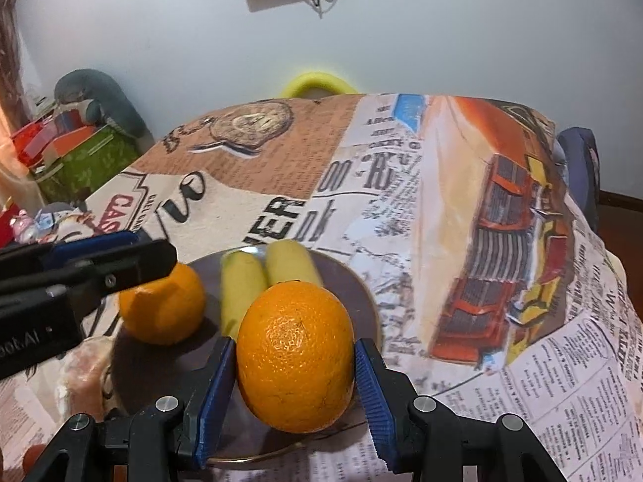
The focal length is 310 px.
The real-world width of the small orange fruit near <294, 349> is close to 4cm.
Measured from the camera, the farther of the small orange fruit near <294, 349> and the plate near <146, 371> is the plate.
The plate near <146, 371> and the small orange fruit near <294, 349> are 15cm apart.
